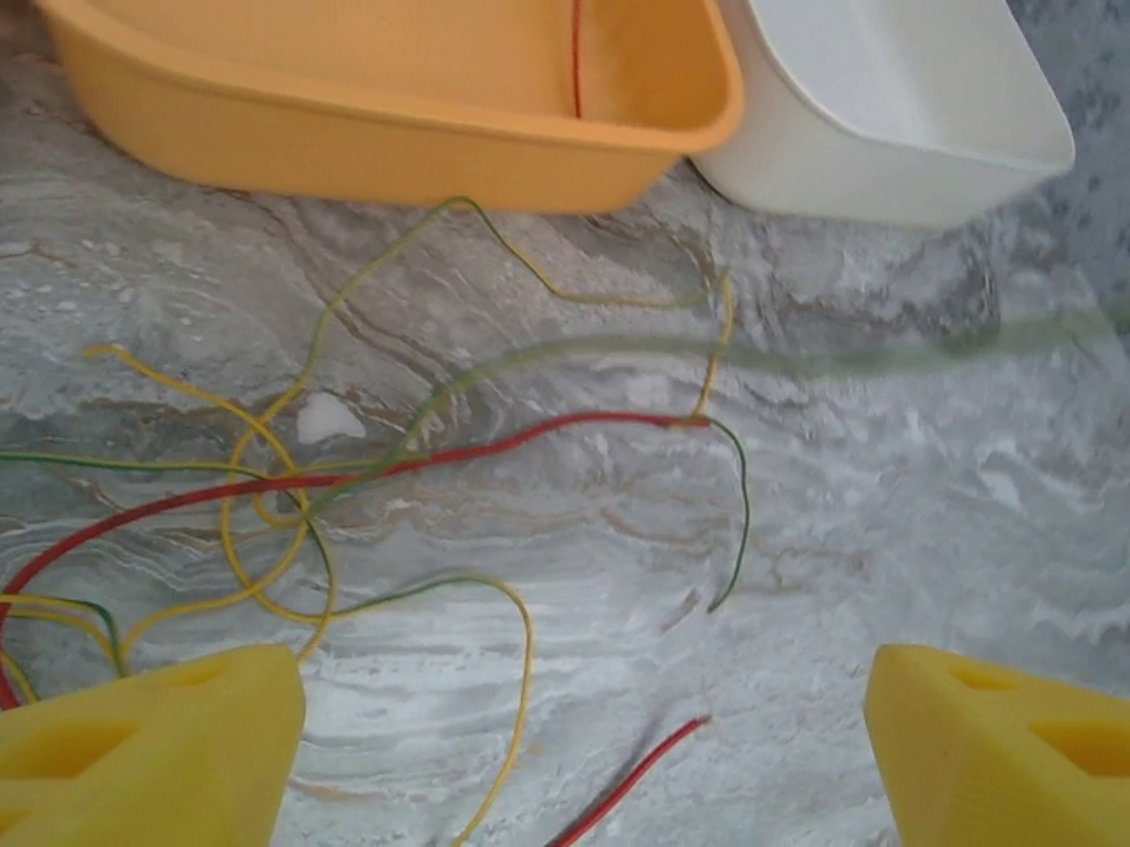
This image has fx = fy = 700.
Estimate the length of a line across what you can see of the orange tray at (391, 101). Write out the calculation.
Real size: about 22.6 cm
Opposite edges: (83, 106), (742, 106)
Apparent size = 742 - 83 = 659 px
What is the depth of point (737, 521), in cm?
29.4
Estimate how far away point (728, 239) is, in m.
0.356
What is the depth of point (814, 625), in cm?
29.3
